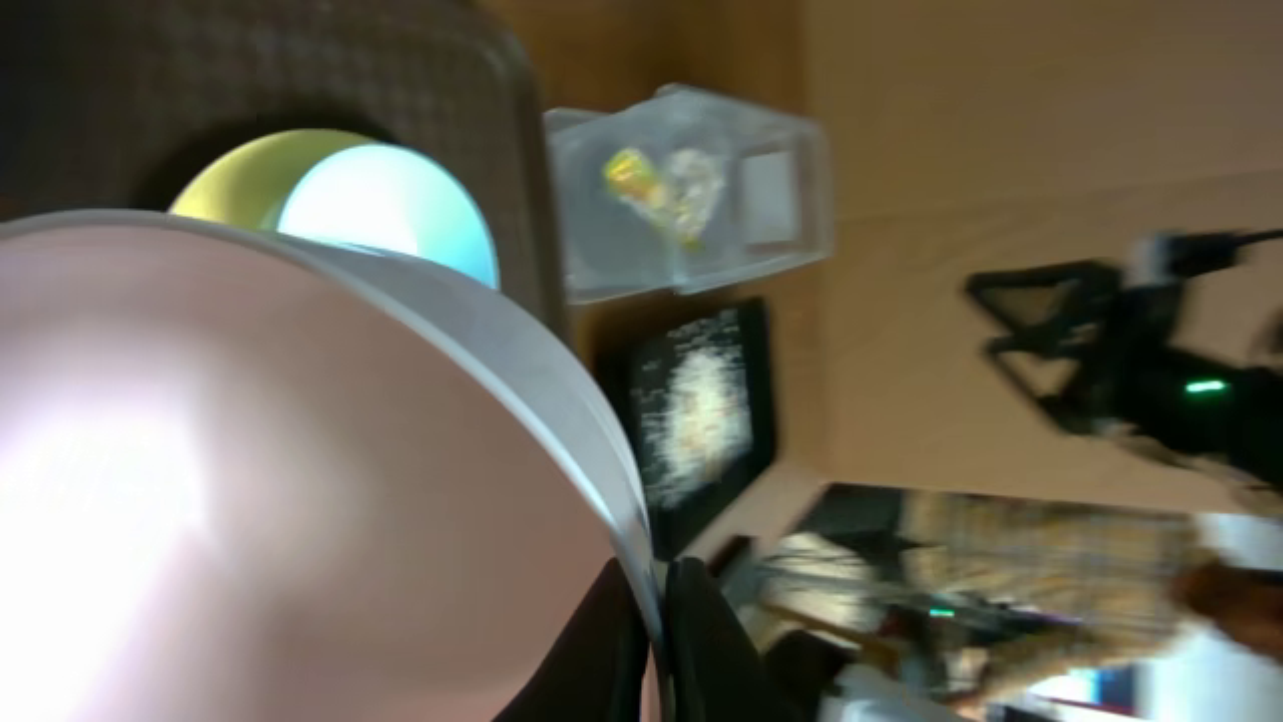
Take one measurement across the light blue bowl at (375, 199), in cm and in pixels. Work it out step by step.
Actual size ≈ 9.2 cm
Edges: (303, 180), (486, 228)
Size in pixels = √((486 − 303)² + (228 − 180)²) = 189 px
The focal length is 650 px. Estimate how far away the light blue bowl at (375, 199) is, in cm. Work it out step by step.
Depth = focal length × actual size ÷ size in pixels = 650 × 9.2 ÷ 189 = 31.6 cm
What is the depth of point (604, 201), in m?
0.507
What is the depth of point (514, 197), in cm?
43.7
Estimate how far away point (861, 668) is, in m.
0.497
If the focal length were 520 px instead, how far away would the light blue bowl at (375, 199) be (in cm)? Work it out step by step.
Depth = focal length × actual size ÷ size in pixels = 520 × 9.2 ÷ 189 = 25.3 cm
